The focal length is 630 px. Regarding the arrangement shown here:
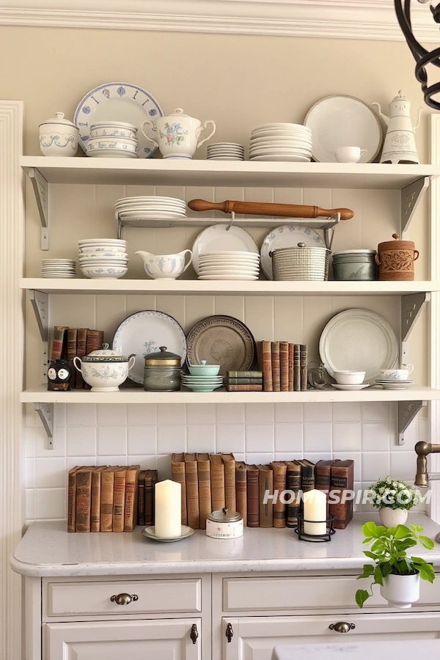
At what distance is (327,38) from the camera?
2316 millimetres

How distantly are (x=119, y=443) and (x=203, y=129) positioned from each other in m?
1.14

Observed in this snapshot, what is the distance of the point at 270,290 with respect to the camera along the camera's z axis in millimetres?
2031

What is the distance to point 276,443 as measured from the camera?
7.60ft

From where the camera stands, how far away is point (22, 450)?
220cm

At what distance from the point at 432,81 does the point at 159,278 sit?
1250mm

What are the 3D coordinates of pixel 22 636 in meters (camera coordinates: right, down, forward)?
(-0.67, 1.04, 2.15)

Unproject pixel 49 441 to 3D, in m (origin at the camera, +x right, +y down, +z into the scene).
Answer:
(-0.60, 0.39, 2.22)

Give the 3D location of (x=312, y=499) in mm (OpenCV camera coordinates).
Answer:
(295, 538, 2018)

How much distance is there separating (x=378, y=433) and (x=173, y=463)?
78cm

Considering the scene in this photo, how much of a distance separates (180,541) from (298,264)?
963 mm

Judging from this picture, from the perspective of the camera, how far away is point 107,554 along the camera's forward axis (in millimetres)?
1878

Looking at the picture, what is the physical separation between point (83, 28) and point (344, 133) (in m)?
1.00

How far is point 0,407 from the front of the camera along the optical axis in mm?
2189

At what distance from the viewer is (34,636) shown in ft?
5.99

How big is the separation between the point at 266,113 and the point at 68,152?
0.74m

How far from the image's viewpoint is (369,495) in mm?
2266

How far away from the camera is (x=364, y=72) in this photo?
2.34 meters
